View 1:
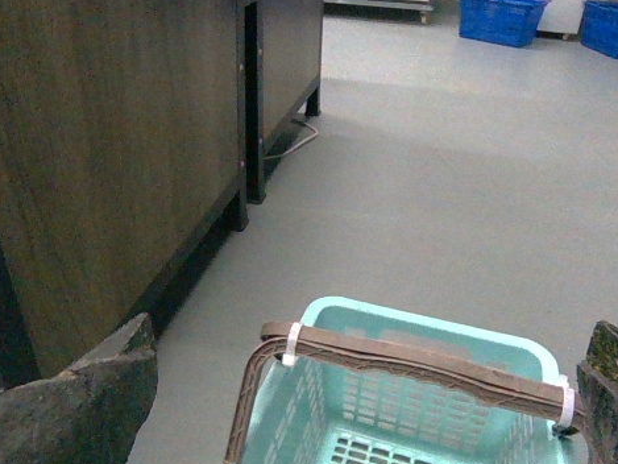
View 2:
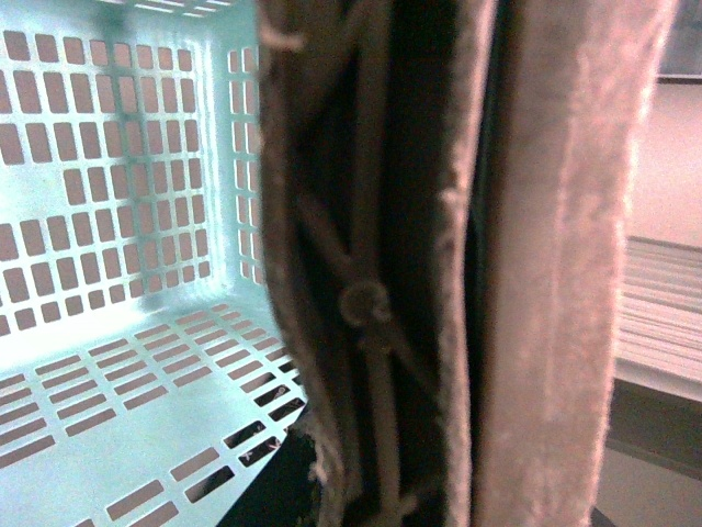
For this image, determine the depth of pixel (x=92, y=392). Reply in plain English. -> Somewhere near 26.5 centimeters.
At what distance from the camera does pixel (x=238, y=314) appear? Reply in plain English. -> Its depth is about 34.3 centimeters.
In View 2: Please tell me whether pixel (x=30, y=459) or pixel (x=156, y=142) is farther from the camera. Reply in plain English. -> Pixel (x=156, y=142) is the more distant one.
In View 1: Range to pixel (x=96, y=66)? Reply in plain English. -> 54.2 centimeters, roughly.
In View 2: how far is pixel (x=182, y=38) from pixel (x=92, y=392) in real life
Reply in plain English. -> Roughly 23.3 centimeters in a straight line.
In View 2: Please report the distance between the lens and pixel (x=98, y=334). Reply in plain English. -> Pixel (x=98, y=334) sits about 30.7 centimeters away.
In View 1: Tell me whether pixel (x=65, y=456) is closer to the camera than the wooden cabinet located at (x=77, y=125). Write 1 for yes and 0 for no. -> 1
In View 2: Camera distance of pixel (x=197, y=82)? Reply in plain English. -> That's 30.5 centimeters.
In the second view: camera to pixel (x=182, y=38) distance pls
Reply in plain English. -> I'd say 28.7 centimeters.
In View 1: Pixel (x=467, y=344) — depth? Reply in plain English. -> Close to 53.5 centimeters.
